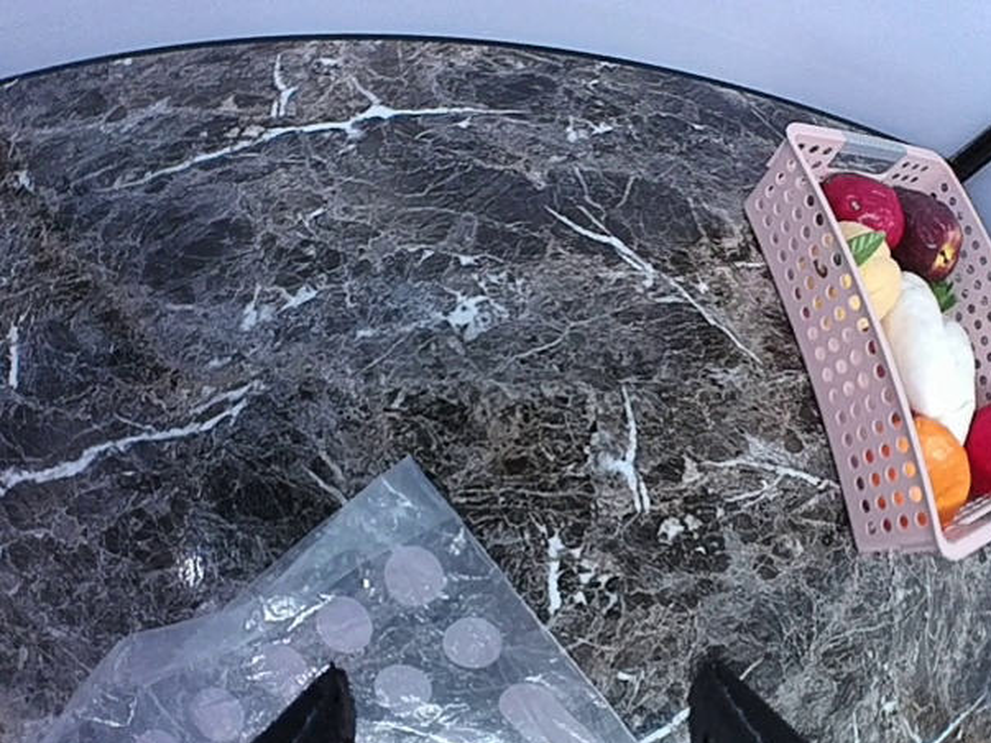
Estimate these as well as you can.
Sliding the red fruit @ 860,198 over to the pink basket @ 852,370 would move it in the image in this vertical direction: down.
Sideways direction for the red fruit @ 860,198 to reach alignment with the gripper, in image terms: left.
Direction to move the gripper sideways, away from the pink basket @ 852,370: left.
